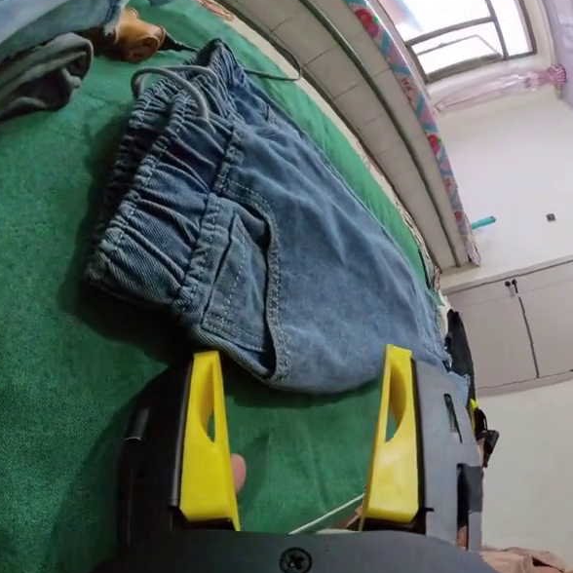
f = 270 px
Depth reading at the spot at pixel column 456, row 265?
=> 3.1 m
i need the depth for the spot at pixel column 476, row 335
=> 2.8 m
I need to know which is nearer the camera, the spot at pixel column 465, row 172 or the spot at pixel column 507, row 252.
=> The spot at pixel column 507, row 252
How long would a straight line from the spot at pixel column 507, row 252 to the spot at pixel column 107, row 510 be?
=> 3.9 m
Estimate the depth separation of the spot at pixel column 498, row 178 relative to the spot at pixel column 248, row 133.
=> 2.7 m
Estimate the real-world distance between the spot at pixel column 248, row 133 and the spot at pixel column 456, row 265.
=> 3.6 m
